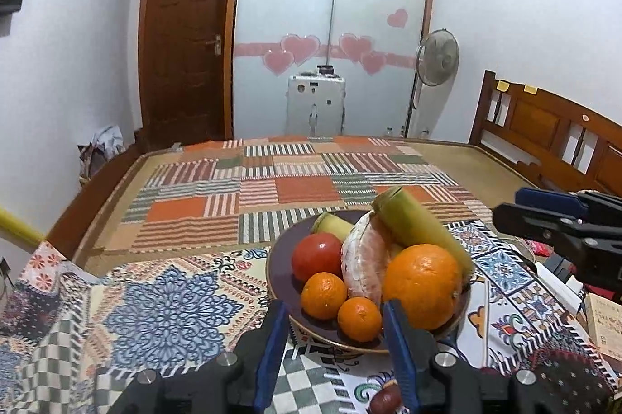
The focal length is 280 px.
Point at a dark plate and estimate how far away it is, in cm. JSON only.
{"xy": [285, 286], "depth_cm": 23.5}
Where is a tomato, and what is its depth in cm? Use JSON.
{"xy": [318, 251], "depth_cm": 22.9}
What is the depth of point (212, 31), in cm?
175.0
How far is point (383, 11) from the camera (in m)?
1.589
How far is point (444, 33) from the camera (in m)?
1.353
